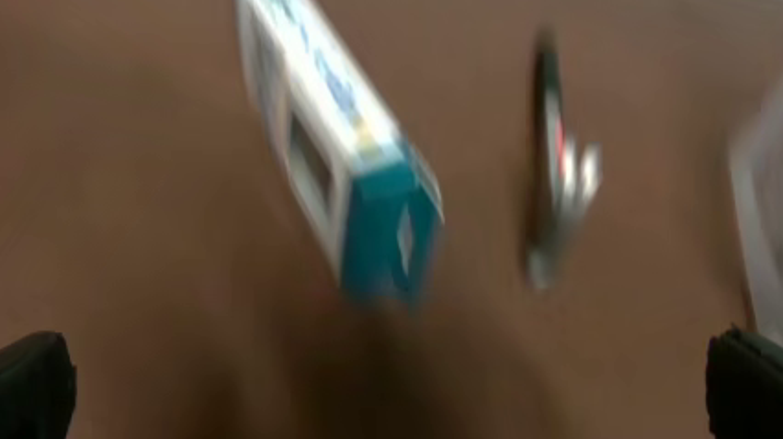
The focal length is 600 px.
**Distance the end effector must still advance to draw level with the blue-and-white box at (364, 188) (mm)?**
About 100 millimetres, forward only.

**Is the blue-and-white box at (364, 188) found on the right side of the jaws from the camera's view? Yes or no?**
No.

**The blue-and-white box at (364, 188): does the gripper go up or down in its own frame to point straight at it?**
It's down in the gripper's frame.

